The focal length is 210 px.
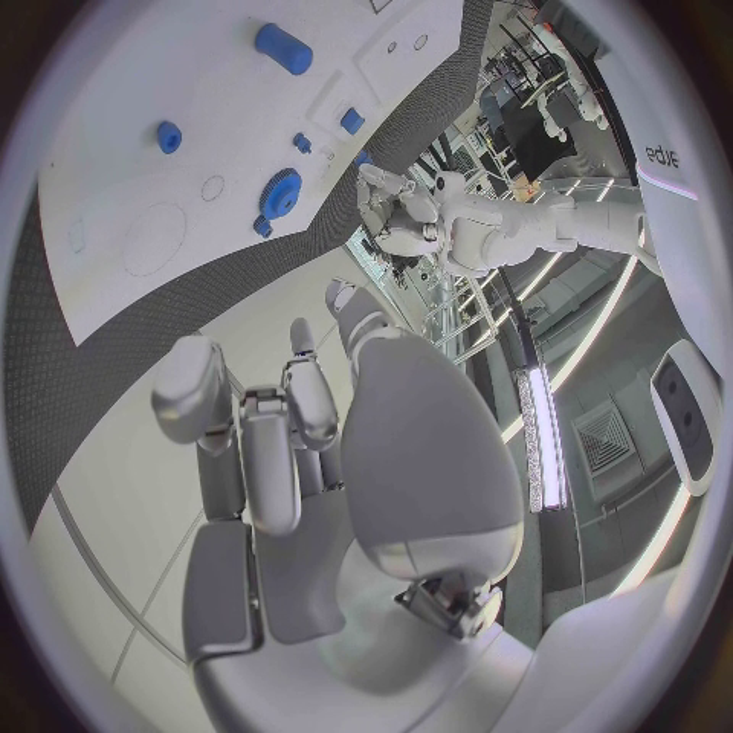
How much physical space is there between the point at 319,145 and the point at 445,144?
2.121 ft

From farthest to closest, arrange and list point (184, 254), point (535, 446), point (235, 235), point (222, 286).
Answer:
point (535, 446)
point (222, 286)
point (235, 235)
point (184, 254)

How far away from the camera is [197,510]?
813 millimetres

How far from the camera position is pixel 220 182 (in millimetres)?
138

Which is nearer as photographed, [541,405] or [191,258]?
[191,258]

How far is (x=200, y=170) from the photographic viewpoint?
0.109m

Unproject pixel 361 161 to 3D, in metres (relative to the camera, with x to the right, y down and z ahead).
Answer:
(0.004, -0.303, 0.309)

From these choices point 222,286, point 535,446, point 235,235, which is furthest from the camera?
point 535,446

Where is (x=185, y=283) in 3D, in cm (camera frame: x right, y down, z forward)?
(-21.7, -8.3, 19.6)

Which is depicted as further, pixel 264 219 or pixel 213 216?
pixel 264 219

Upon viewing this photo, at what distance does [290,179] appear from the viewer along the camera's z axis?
207mm

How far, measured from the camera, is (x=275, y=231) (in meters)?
0.304

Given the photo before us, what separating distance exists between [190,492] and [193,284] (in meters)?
1.113

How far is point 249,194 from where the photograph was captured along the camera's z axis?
0.607 feet

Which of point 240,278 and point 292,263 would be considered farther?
point 292,263

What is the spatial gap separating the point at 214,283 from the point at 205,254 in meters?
0.074

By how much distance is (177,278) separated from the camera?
178 mm

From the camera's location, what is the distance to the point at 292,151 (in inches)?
7.20

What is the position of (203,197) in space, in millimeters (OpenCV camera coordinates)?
(-143, -124, 133)

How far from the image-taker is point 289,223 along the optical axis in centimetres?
32.3

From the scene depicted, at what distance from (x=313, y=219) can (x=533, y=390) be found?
0.758m

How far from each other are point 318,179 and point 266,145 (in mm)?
146

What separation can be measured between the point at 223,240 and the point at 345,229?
531mm
